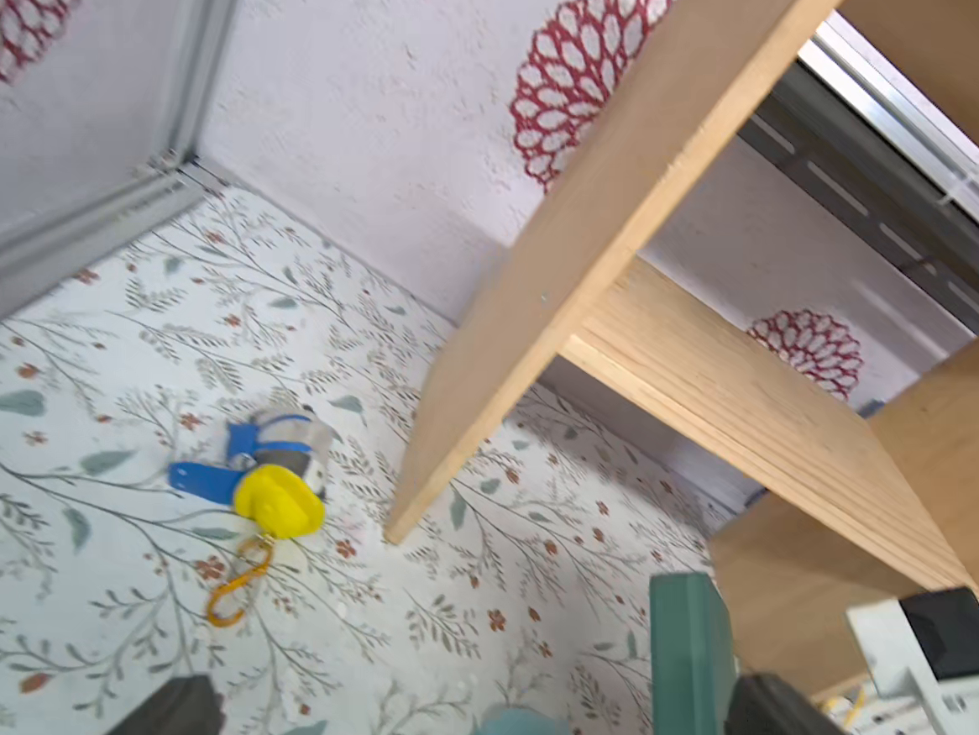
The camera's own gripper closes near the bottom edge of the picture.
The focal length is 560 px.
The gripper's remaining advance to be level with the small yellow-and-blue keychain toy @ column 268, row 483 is 0.23 m.
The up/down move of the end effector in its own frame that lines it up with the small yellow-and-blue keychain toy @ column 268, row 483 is 0.12 m down.
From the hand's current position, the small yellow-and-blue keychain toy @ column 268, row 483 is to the left.
